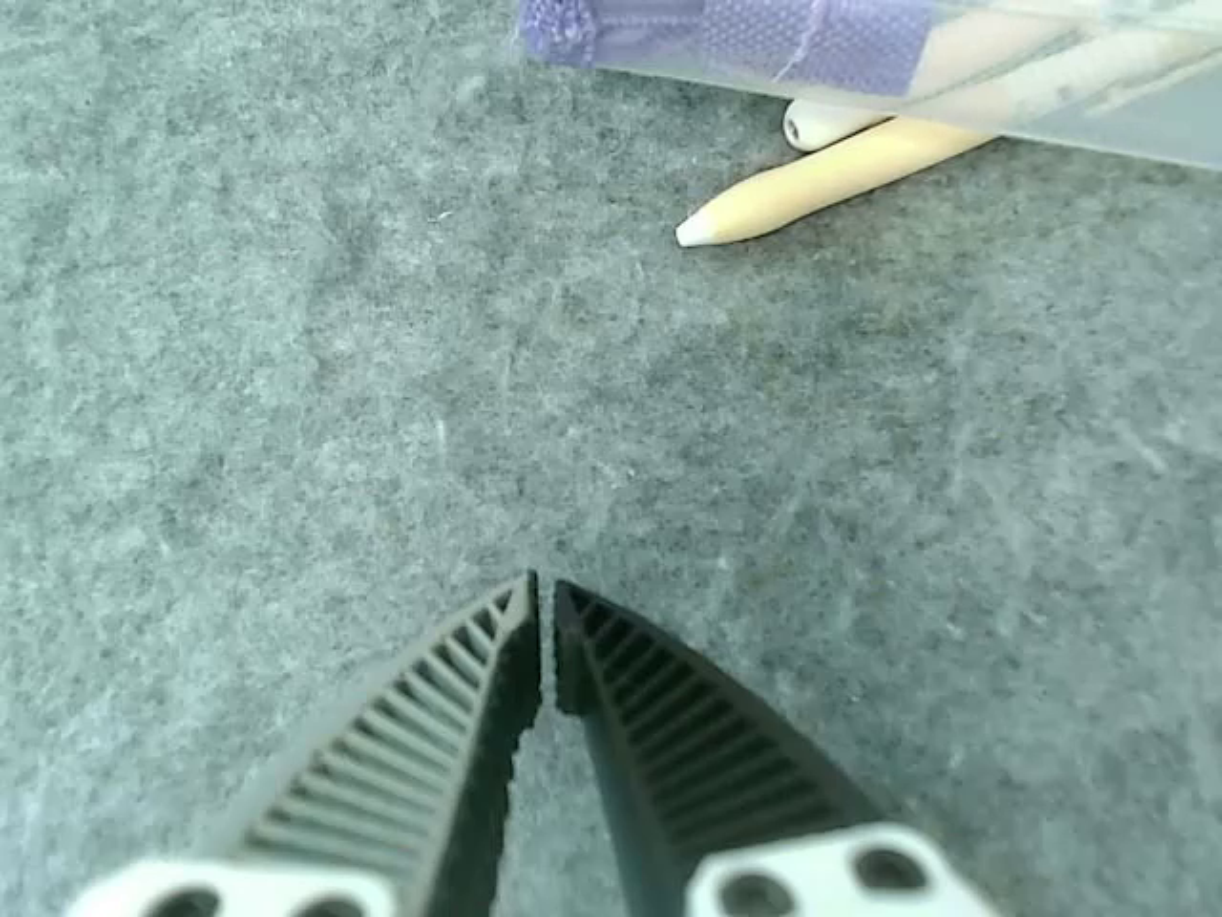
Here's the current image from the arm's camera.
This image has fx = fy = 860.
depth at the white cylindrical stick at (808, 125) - 17 cm
